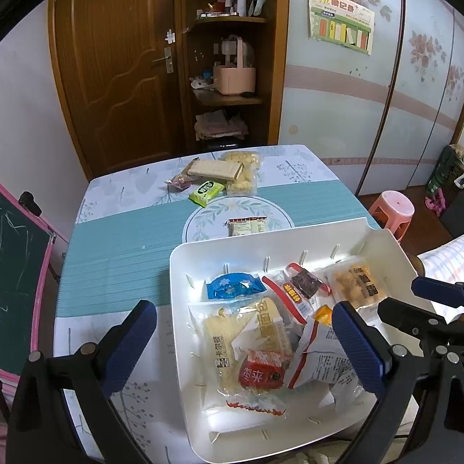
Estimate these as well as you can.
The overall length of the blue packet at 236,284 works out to 2.9 inches.
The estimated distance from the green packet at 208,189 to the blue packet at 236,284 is 9.2 inches.
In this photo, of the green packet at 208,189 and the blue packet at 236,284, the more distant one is the green packet.
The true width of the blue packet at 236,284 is 1.3 inches.
